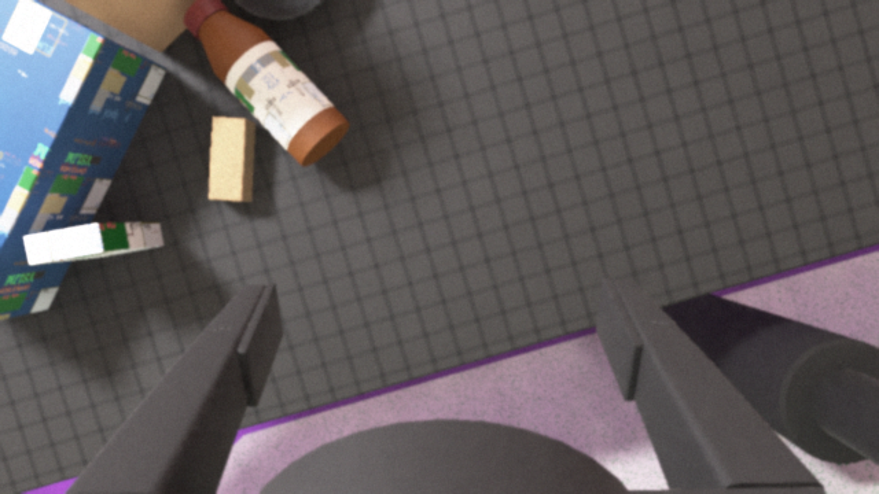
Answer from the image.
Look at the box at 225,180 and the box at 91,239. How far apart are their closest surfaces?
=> Approx. 49 mm.
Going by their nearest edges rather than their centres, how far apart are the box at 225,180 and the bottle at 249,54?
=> Approx. 6 mm.
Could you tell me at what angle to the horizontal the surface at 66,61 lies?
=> Approx. 0 degrees.
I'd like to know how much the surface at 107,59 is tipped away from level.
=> Approx. 90 degrees.
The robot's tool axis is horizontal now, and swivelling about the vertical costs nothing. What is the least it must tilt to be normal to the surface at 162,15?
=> Approx. 0 degrees.
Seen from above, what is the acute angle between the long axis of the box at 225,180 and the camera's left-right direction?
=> Approx. 86 degrees.
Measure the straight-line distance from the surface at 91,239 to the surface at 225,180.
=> Approx. 96 mm.
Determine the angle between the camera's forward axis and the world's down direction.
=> Approx. 3 degrees.
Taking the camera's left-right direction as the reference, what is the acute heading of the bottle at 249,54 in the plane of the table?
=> Approx. 47 degrees.
